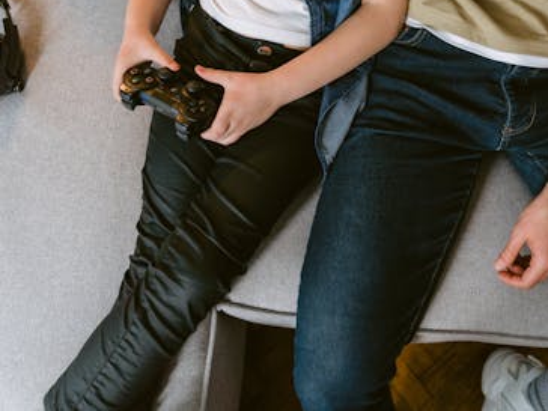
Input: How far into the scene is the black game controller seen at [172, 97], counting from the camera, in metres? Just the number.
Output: 1.26
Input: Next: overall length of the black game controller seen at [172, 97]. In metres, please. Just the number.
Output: 0.15
